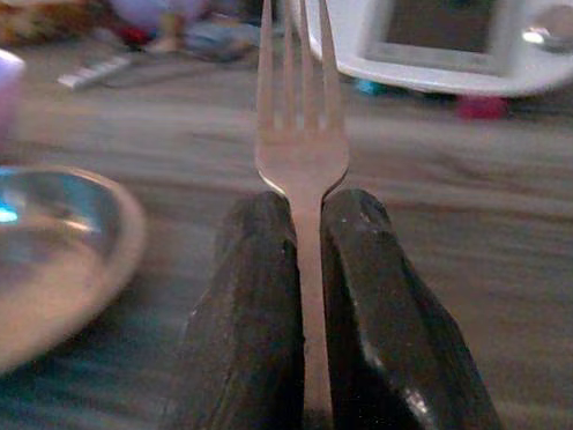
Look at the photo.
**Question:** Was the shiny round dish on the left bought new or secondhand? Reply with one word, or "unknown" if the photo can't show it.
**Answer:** Unknown

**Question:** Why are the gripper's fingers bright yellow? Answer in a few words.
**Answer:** They aren't yellow; they're black.

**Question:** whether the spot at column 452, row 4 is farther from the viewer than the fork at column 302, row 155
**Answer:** yes

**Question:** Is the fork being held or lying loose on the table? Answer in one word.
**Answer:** Held

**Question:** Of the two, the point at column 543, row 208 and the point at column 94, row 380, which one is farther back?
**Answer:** point at column 543, row 208

